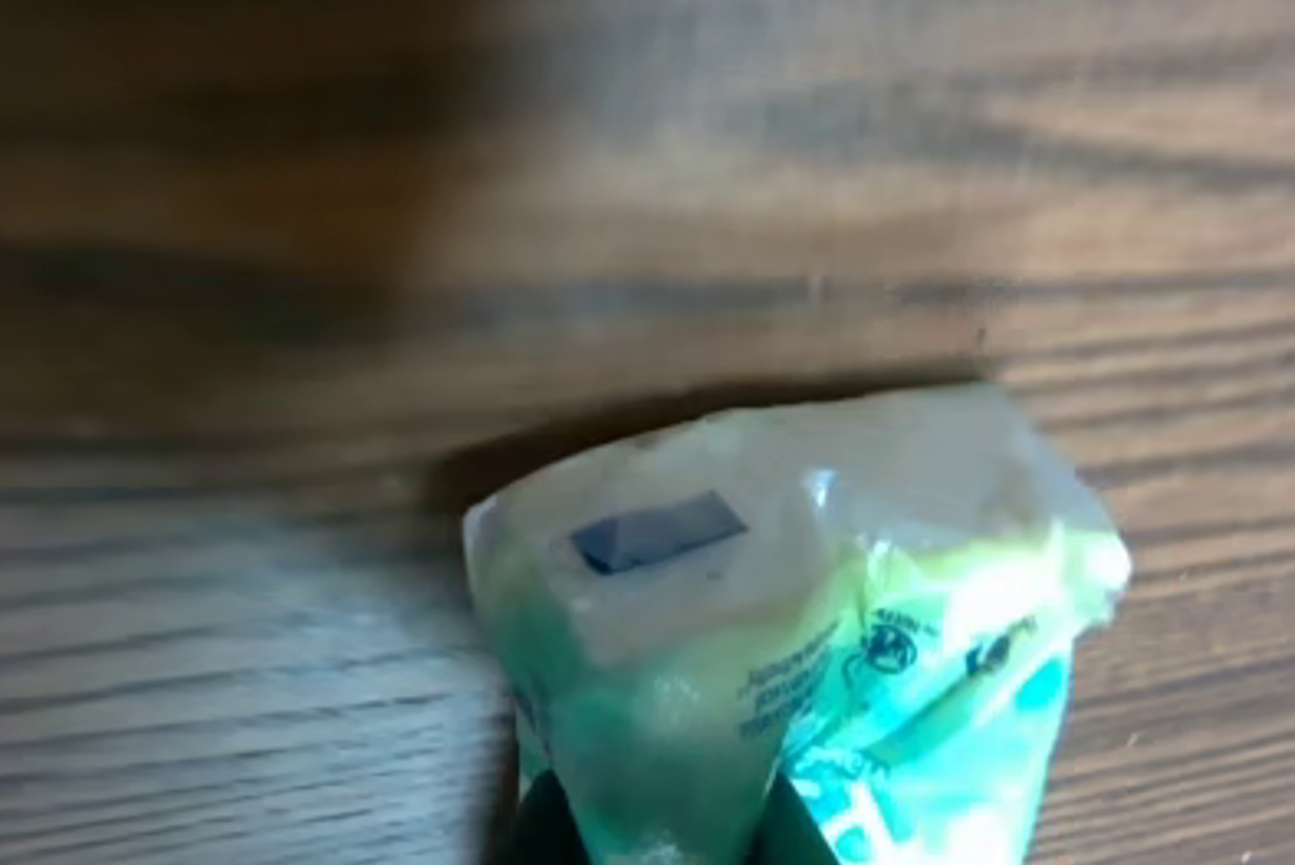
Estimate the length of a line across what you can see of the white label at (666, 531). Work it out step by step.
True span ~ 1.2 cm
Edges: (580, 553), (733, 515)
Span in pixels = sqrt((733 - 580)**2 + (553 - 515)**2) = 158 px
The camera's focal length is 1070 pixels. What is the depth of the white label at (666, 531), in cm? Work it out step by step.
Depth = focal length * true span / span in pixels = 1070 * 1.2 / 158 = 8.1 cm
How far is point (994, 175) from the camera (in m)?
0.09
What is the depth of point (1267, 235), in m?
0.10
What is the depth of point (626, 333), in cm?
8.7
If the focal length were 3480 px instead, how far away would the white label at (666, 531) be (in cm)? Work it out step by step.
Depth = focal length * true span / span in pixels = 3480 * 1.2 / 158 = 26.4 cm
